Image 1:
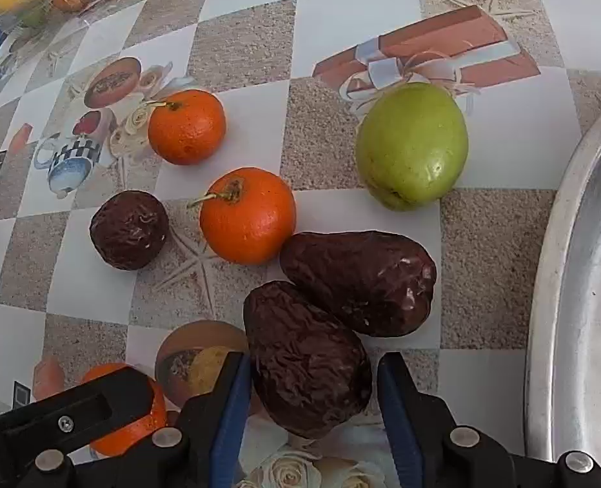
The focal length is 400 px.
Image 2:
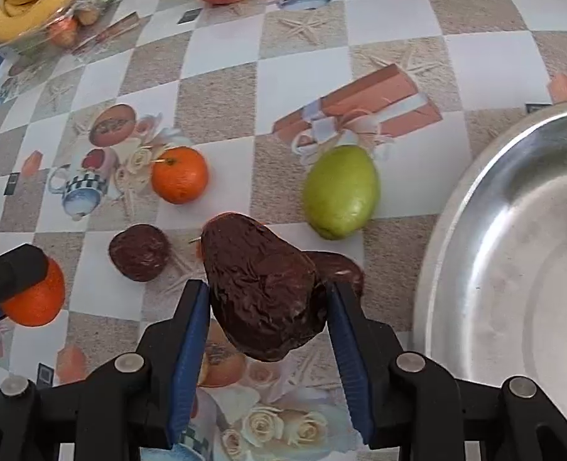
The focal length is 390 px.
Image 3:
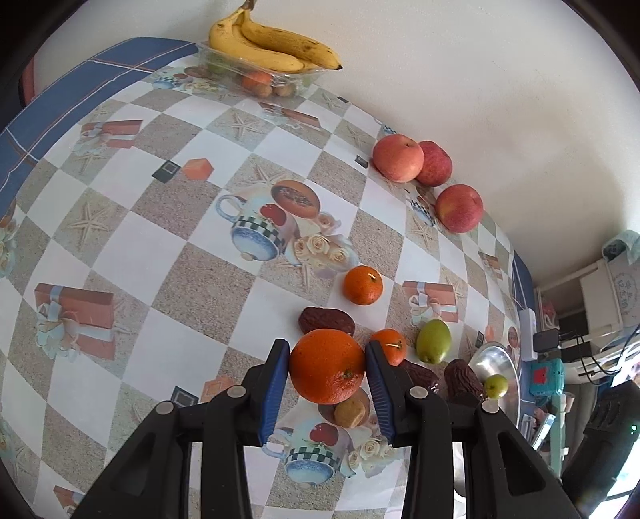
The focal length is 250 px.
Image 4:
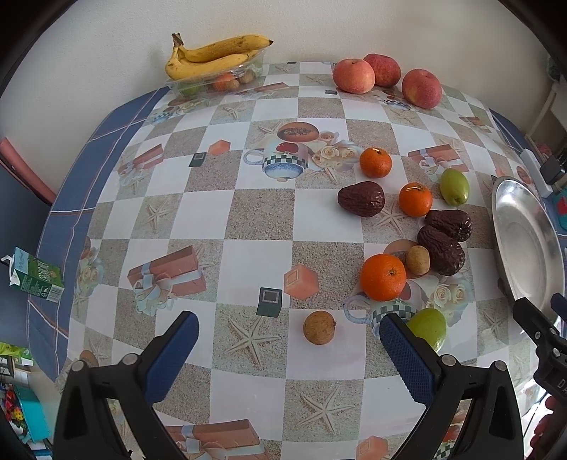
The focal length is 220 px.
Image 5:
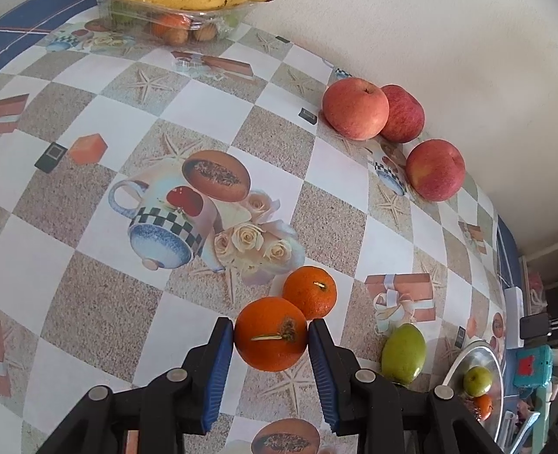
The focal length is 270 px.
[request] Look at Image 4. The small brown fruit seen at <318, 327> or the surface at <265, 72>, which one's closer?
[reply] the small brown fruit seen at <318, 327>
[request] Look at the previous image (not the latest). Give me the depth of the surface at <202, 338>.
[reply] 16.9 centimeters
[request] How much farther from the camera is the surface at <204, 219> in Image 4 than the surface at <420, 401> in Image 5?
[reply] 14.8 centimeters
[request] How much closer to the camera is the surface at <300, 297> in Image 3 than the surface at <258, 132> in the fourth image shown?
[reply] 5.0 centimeters
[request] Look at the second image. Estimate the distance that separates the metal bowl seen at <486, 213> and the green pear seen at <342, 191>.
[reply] 7.3 centimeters
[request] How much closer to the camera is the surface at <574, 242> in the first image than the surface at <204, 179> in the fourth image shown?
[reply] 13.6 centimeters
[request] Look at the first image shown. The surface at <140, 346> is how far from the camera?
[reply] 15.7 centimeters
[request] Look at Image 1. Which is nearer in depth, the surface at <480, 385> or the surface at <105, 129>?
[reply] the surface at <480, 385>
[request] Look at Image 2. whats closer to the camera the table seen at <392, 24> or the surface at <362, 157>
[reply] the surface at <362, 157>
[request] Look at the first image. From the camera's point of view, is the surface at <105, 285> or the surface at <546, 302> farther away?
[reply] the surface at <105, 285>
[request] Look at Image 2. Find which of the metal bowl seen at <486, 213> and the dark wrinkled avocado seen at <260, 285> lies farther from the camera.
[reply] the metal bowl
